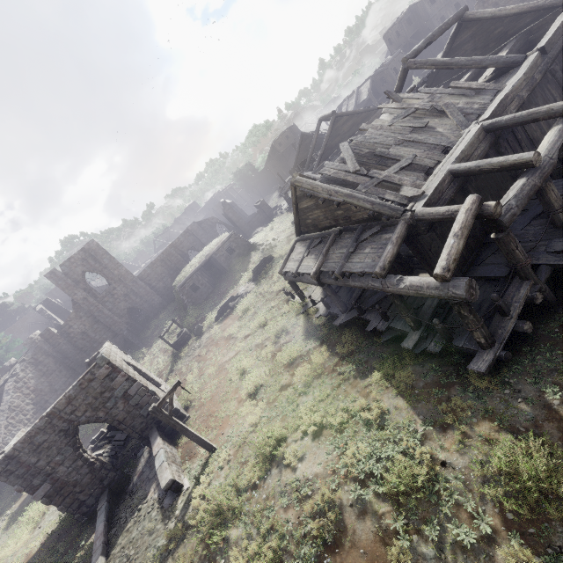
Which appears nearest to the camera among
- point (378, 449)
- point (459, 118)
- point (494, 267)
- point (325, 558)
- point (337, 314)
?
point (325, 558)

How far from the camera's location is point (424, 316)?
33.3ft

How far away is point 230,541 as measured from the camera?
26.1 feet

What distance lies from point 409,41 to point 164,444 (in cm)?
5579

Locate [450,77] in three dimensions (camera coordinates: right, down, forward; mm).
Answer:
(10847, -13044, 18031)

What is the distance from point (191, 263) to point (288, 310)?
610 inches

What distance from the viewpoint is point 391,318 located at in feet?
37.4

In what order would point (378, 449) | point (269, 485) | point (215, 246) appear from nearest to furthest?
point (378, 449)
point (269, 485)
point (215, 246)

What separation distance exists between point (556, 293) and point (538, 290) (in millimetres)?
1174

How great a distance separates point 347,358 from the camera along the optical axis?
11.9 m

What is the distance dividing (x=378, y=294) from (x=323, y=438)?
657cm

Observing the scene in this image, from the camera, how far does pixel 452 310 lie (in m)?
9.73

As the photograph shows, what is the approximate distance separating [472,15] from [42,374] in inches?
1666

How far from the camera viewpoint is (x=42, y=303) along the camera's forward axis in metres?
36.8

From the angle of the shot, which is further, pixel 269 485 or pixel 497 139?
pixel 497 139

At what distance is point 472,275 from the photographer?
983 centimetres

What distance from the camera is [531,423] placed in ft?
20.4

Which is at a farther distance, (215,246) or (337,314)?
(215,246)

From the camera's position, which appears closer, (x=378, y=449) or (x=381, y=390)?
(x=378, y=449)

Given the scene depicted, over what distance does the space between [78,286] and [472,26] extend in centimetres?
3886

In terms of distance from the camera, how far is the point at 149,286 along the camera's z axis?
3406 centimetres

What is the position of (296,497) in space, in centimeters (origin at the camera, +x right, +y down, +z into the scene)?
(43, 603, 786)

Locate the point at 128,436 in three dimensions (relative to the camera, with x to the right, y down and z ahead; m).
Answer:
(-9.86, 10.03, 18.19)
